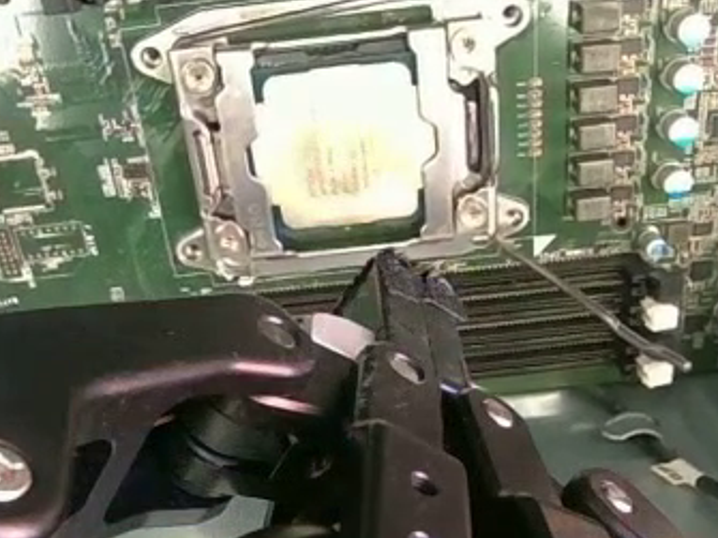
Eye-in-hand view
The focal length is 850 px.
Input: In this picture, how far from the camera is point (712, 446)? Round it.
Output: 25 cm
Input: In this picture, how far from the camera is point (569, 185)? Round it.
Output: 25 cm
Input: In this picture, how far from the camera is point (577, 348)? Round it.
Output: 27 cm
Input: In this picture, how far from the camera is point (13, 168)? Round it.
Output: 24 cm
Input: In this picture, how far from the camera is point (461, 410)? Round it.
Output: 12 cm
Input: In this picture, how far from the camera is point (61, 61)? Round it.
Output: 23 cm
